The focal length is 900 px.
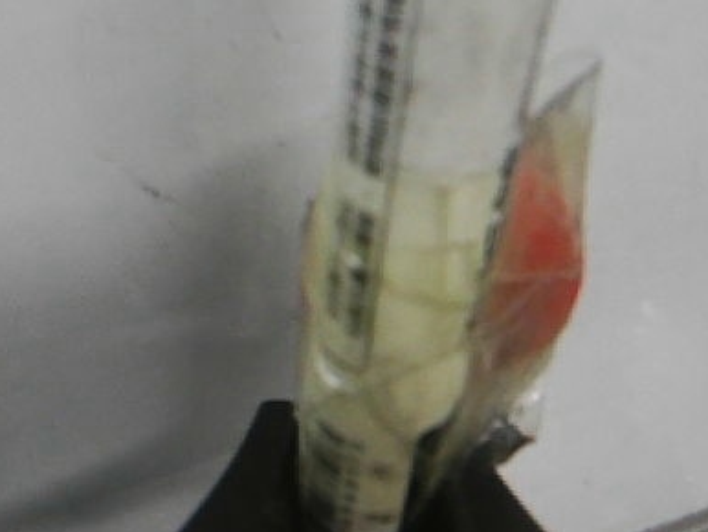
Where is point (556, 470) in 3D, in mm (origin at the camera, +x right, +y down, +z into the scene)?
(38, 38, 173)

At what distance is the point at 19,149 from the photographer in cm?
11.2

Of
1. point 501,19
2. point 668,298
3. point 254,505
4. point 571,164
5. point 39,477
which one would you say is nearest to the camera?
point 501,19

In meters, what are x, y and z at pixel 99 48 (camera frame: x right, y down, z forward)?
(-0.031, -0.026, 0.109)

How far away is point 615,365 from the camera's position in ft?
0.537

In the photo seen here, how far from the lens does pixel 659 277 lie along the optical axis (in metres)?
0.156

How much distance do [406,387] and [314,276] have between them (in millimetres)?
12

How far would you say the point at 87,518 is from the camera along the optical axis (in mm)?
145

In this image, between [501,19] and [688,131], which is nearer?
[501,19]

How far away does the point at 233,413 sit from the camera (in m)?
0.143

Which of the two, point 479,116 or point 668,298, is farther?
point 668,298

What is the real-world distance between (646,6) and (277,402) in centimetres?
7.6

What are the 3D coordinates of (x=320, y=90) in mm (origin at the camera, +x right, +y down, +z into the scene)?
(-5, -23, 120)

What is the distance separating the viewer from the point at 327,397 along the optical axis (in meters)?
0.080

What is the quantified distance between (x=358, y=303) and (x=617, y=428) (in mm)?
114

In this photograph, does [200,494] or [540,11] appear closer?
[540,11]

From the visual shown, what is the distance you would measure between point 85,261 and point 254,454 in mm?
40

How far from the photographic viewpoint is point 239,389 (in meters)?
0.141

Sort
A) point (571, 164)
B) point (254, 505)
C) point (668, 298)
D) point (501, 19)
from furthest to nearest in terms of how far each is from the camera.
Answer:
point (668, 298) → point (571, 164) → point (254, 505) → point (501, 19)

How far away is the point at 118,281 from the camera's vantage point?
125mm

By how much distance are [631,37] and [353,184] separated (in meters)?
0.077

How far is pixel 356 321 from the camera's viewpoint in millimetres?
74

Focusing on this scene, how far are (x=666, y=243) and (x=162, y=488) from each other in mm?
92
